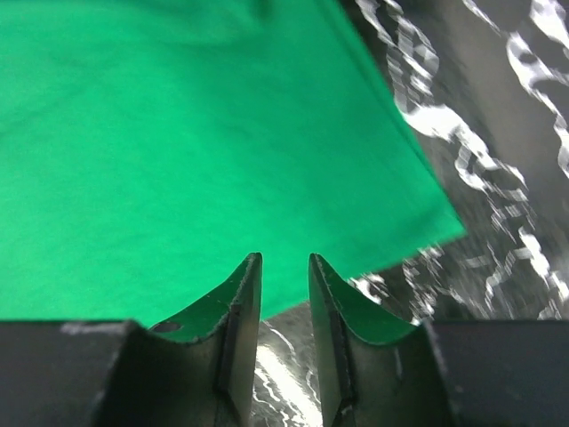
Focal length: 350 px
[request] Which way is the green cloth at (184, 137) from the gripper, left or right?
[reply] Left.
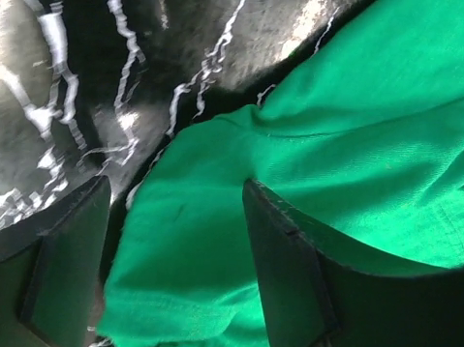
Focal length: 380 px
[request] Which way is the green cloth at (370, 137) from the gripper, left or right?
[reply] Right.
